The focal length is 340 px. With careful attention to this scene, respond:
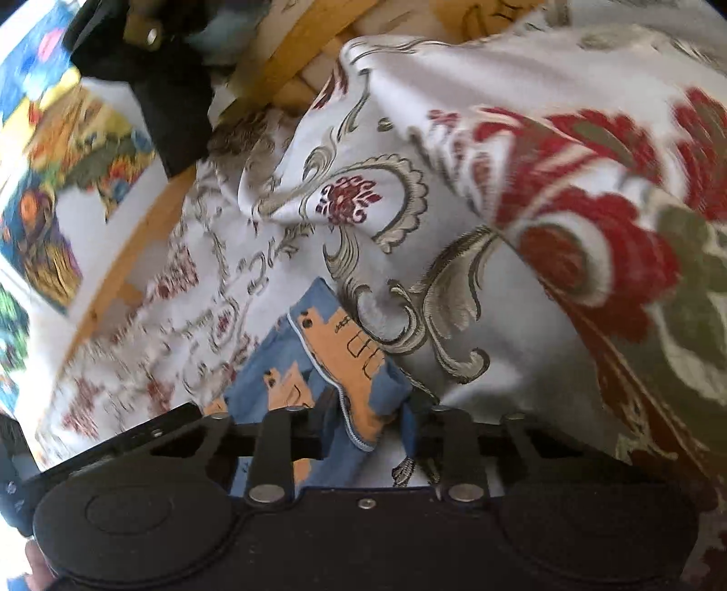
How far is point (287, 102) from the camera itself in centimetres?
53.1

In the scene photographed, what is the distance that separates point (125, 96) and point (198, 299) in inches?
26.38

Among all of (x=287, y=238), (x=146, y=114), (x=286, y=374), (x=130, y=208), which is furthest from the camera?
(x=130, y=208)

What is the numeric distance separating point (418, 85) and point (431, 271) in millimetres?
78

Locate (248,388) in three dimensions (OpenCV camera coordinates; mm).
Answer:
(-87, 54, 233)

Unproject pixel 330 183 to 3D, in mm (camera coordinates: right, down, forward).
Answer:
(-21, -72, 177)

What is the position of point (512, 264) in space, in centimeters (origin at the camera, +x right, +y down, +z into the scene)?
(5.1, -1.8, 11.2)

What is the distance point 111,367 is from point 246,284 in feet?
1.463

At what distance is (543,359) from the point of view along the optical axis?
102 mm

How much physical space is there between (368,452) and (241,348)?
19.0cm

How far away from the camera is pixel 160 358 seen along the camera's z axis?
489mm

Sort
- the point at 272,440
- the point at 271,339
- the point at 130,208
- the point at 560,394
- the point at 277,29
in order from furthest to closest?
the point at 130,208 → the point at 277,29 → the point at 271,339 → the point at 560,394 → the point at 272,440

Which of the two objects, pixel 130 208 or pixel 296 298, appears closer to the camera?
pixel 296 298

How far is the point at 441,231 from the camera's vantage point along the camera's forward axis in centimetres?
13.7

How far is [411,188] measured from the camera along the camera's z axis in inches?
5.66

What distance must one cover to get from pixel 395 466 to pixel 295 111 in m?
0.618

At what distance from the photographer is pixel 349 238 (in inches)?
8.59

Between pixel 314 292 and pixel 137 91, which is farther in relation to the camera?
pixel 137 91

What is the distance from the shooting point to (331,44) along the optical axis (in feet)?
1.096

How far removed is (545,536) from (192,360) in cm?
43.6

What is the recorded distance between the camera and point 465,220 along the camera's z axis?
12.8cm

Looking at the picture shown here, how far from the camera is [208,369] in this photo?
1.167 ft

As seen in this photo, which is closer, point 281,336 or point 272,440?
point 272,440
